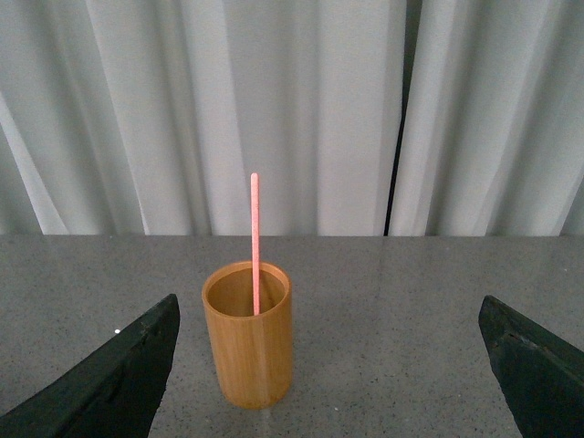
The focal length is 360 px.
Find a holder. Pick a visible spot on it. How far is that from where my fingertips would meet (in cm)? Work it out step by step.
Where the fingertips would meet: at (321, 305), depth ~ 10.0 cm
Holder: at (248, 335), depth ~ 30.7 cm
Forward = object depth - fingertip depth = 30.7 - 10.0 = 20.7 cm
Right of the fingertips ~ -4.5 cm
Down from the fingertips ~ 7.2 cm
Distance = sqrt(forward**2 + right**2 + down**2) = sqrt(20.7**2 + (-4.5)**2 + 7.2**2) = 22.4 cm
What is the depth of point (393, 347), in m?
0.43
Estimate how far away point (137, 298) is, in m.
0.51
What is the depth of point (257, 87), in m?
0.52
